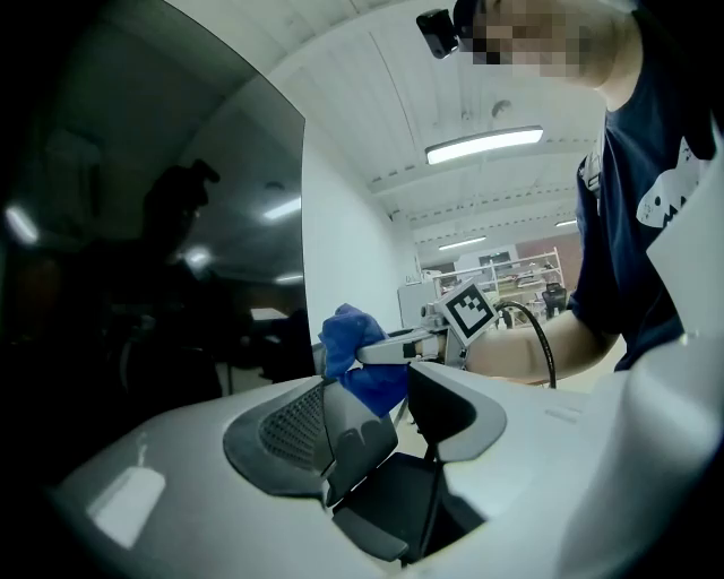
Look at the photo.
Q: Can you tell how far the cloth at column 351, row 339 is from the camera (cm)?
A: Roughly 22.6 centimetres.
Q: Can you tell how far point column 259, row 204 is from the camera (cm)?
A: Roughly 19.0 centimetres.
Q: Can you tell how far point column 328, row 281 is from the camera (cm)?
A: Roughly 98.3 centimetres.
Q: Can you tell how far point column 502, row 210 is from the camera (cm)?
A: Roughly 270.9 centimetres.
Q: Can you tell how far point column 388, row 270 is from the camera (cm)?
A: Roughly 208.3 centimetres.
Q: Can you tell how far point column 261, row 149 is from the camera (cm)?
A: Roughly 19.0 centimetres.
